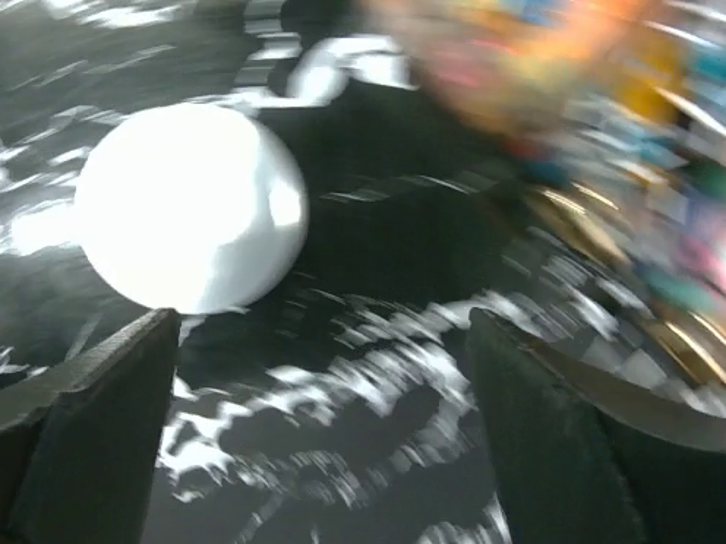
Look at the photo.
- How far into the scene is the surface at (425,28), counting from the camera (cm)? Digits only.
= 22.4
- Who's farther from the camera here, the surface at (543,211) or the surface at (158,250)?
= surface at (543,211)
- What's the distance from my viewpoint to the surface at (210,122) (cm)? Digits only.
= 22.2
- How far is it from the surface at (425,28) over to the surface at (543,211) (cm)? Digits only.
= 9.9
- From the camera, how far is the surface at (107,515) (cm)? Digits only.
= 10.4
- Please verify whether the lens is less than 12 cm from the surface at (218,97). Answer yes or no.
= no
